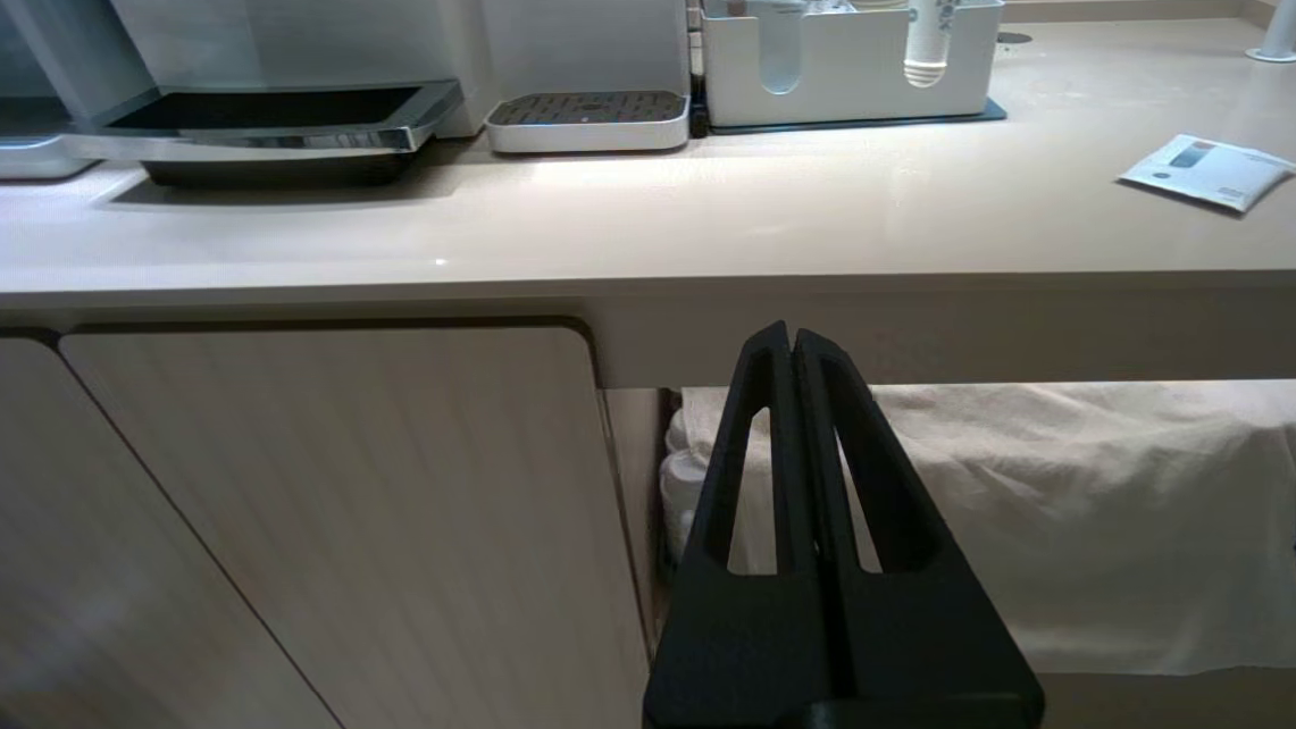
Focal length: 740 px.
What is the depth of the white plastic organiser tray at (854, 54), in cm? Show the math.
Actual size ≈ 9.5 cm
Opposite edges: (852, 13), (858, 120)
Apparent size = √((858 − 852)² + (120 − 13)²) = 107 px
Distance = focal length × actual size / apparent size = 740 × 9.5 / 107 = 65.7 cm
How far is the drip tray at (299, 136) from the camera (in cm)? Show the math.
Actual size ≈ 29.2 cm
Opposite edges: (73, 144), (433, 132)
Apparent size = √((433 − 73)² + (144 − 132)²) = 360 px
Distance = focal length × actual size / apparent size = 740 × 29.2 / 360 = 60.0 cm
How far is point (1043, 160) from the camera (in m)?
0.65
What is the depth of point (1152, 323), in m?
0.52
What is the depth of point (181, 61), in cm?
67.6
